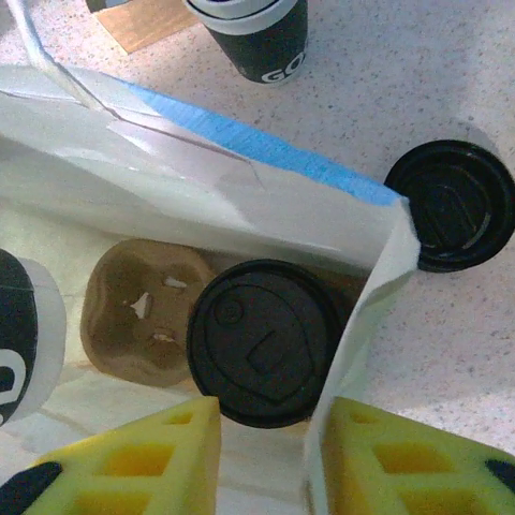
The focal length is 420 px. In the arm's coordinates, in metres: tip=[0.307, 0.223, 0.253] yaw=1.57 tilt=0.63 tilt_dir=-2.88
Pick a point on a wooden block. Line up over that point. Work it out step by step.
Wooden block: pixel (149, 21)
Spot straight below the gripper: (312, 366)
Error right in the image ≈ -0.141 m
Error up in the image ≈ 0.281 m
Image right, in the arm's axes = (cos(yaw), sin(yaw)) = (cos(1.57), sin(1.57)) = (0.001, 1.000)
Image up, in the arm's axes = (-sin(yaw), cos(yaw)) = (-1.000, 0.001)
Move = error right × image right + error up × image up = -0.141 × (0.001, 1.000) + 0.281 × (-1.000, 0.001) = (-0.281, -0.141) m
Goal = tip + move = (0.307, 0.223) + (-0.281, -0.141) = (0.026, 0.082) m
Length of the move = √((-0.281)² + (-0.141)²) = 0.314 m
Lined up already (within 0.02 m)? 0.314 ≥ 0.02, so no
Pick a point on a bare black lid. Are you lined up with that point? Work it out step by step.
Bare black lid: pixel (452, 204)
Spot straight below the gripper: (312, 366)
Error right in the image ≈ 0.094 m
Error up in the image ≈ 0.103 m
Image right, in the arm's axes = (cos(yaw), sin(yaw)) = (cos(1.57), sin(1.57)) = (0.001, 1.000)
Image up, in the arm's axes = (-sin(yaw), cos(yaw)) = (-1.000, 0.001)
Move = error right × image right + error up × image up = 0.094 × (0.001, 1.000) + 0.103 × (-1.000, 0.001) = (-0.103, 0.094) m
Goal = tip + move = (0.307, 0.223) + (-0.103, 0.094) = (0.204, 0.317) m
Length of the move = √((-0.103)² + 0.094²) = 0.139 m
Lined up (within 0.02 m)? 0.139 ≥ 0.02, so no
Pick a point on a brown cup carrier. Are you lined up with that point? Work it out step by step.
Brown cup carrier: pixel (138, 311)
Spot straight below the gripper: (312, 366)
Error right in the image ≈ -0.138 m
Error up in the image ≈ 0.031 m
Image right, in the arm's axes = (cos(yaw), sin(yaw)) = (cos(1.57), sin(1.57)) = (0.001, 1.000)
Image up, in the arm's axes = (-sin(yaw), cos(yaw)) = (-1.000, 0.001)
Move = error right × image right + error up × image up = -0.138 × (0.001, 1.000) + 0.031 × (-1.000, 0.001) = (-0.031, -0.138) m
Goal = tip + move = (0.307, 0.223) + (-0.031, -0.138) = (0.276, 0.085) m
Length of the move = √((-0.031)² + (-0.138)²) = 0.141 m
Lined up (within 0.02 m)? 0.141 ≥ 0.02, so no
